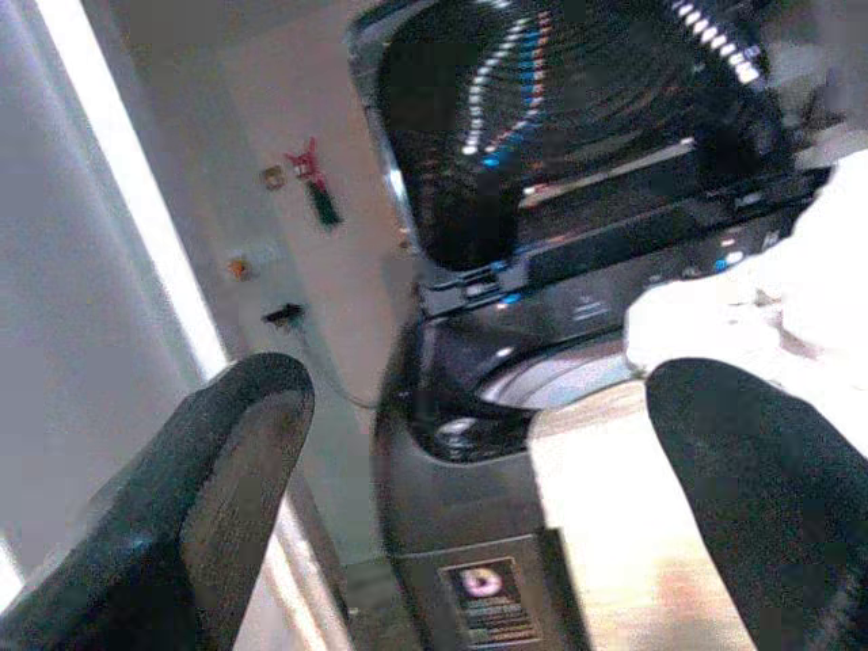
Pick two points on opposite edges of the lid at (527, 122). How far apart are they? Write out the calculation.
Real span ≈ 46.6 cm
Edge pixels: (384, 167), (763, 50)
Span in pixels = √((763 − 384)² + (167 − 50)²) = 397 px
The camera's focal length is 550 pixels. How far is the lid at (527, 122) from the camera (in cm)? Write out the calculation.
Distance from the camera = focal length × real span ÷ span in pixels = 550 × 46.6 ÷ 397 = 64.6 cm
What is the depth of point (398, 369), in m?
0.492
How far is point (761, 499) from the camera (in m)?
0.070
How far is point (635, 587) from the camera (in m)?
0.339
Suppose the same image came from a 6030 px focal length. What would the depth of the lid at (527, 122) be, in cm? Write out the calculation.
Distance from the camera = focal length × real span ÷ span in pixels = 6030 × 46.6 ÷ 397 = 707.8 cm
